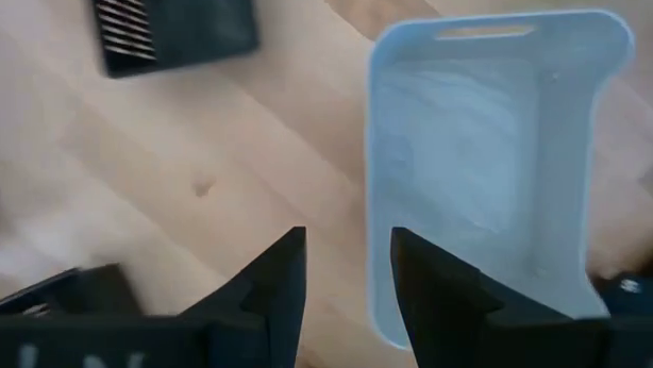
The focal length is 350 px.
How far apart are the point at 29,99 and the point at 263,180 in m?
0.22

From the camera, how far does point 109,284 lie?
0.29m

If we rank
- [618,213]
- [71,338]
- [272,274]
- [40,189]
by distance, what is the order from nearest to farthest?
[71,338] < [272,274] < [618,213] < [40,189]

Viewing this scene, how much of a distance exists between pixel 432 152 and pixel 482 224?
7.0cm

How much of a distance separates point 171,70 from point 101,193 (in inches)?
5.04

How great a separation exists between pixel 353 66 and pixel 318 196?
0.11 m

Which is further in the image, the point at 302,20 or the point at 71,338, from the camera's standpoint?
the point at 302,20

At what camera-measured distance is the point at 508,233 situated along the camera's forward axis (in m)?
0.27

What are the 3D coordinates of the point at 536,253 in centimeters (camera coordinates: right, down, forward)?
(16.5, 5.5, 26.9)

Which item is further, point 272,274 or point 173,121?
point 173,121

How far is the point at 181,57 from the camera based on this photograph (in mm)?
270

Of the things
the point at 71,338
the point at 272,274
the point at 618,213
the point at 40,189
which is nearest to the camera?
the point at 71,338

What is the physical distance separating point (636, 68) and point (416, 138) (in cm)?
15.8

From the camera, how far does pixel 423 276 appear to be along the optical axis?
8.1cm

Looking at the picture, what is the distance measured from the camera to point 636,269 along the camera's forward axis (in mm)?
262

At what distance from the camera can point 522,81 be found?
0.25 metres

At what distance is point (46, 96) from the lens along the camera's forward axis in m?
0.29

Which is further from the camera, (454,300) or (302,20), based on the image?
(302,20)

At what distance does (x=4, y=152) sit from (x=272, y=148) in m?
0.25

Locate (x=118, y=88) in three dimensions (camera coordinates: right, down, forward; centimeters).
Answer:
(-17.7, -8.1, 28.4)

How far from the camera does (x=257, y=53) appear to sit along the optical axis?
26.9 centimetres

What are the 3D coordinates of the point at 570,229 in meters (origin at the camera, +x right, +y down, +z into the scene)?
(0.184, 0.034, 0.258)

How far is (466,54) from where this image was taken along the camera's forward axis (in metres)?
0.25
